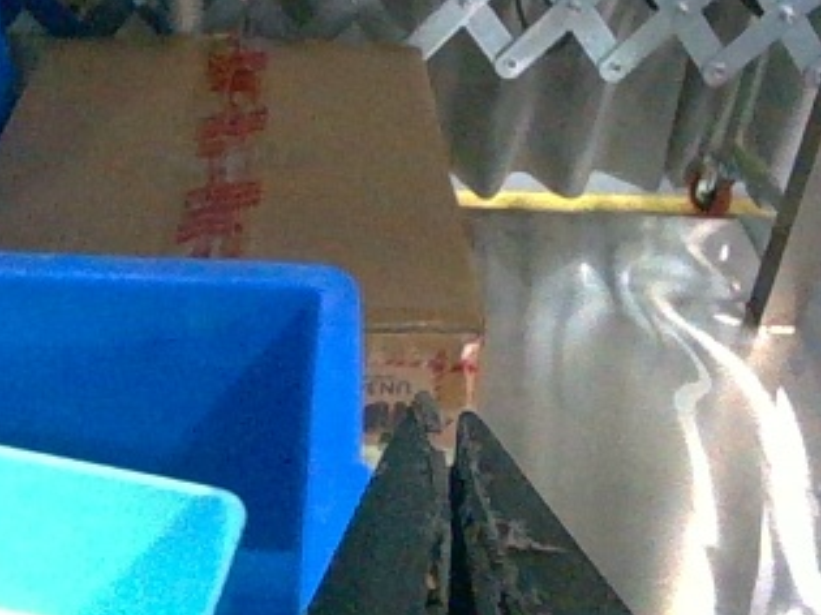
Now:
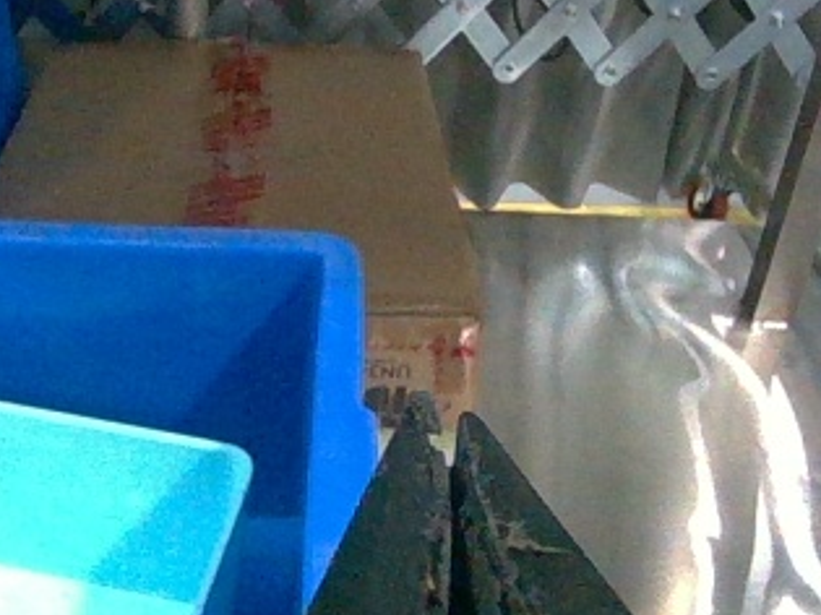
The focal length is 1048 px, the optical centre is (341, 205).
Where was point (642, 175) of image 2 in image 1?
[644, 164]
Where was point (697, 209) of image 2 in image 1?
[700, 199]
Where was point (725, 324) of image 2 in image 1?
[730, 328]
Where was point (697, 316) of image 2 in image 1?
[701, 320]
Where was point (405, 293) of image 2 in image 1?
[405, 305]
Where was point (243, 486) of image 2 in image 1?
[236, 532]
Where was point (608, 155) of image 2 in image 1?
[610, 143]
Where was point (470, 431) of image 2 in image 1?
on the gripper
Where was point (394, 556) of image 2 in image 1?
on the gripper
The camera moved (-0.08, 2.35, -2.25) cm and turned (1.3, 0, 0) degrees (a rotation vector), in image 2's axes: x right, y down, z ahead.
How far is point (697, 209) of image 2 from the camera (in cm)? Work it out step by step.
In image 1: (700, 199)
Lens distortion: small
With the camera's turn undone = (700, 199) rotated by (-1.3, 0, 0) degrees = (700, 223)
Parallax in y = 223 - 209 = 14 px
Pixels from centre = 223 - 205 = 18 px
Depth = (focal length × move down - pixels from centre × move ahead) / parallax = (1048 × 2.35 - 18 × (-2.25)) / 14 = (2462.8 - (-40.5)) / 14 = 2503.3 / 14 = 178.8 cm
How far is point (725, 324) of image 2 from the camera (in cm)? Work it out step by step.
In image 1: (730, 328)
Lens distortion: small
With the camera's turn undone = (730, 328) rotated by (-1.3, 0, 0) degrees = (731, 352)
Parallax in y = 352 - 324 = 28 px
Pixels from centre = 352 - 205 = 147 px
Depth = (focal length × move down - pixels from centre × move ahead) / parallax = (1048 × 2.35 - 147 × (-2.25)) / 28 = (2462.8 - (-330.75)) / 28 = 2793.55 / 28 = 99.8 cm
